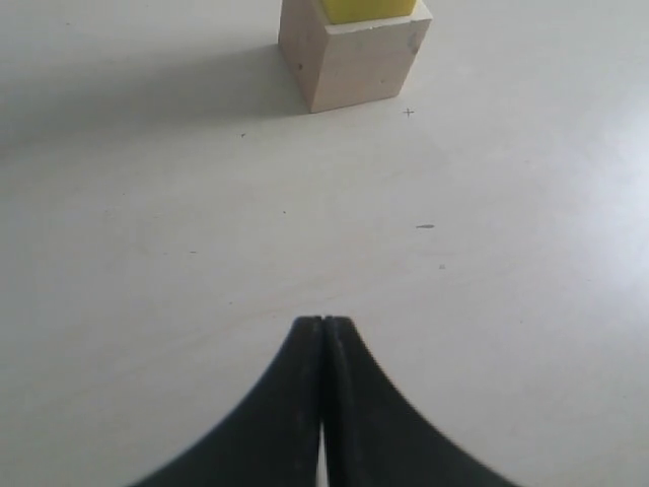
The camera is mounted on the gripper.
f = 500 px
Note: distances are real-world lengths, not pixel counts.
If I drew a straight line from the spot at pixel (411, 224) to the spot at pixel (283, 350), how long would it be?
27.2cm.
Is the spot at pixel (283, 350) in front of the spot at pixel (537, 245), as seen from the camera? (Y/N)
Y.
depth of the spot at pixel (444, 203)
37.2cm.
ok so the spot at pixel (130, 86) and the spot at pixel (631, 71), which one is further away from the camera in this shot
The spot at pixel (631, 71).
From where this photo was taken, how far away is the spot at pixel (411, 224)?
35.8cm.
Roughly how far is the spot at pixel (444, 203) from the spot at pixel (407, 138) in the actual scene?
6.2cm.
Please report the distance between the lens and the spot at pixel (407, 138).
39.5cm.
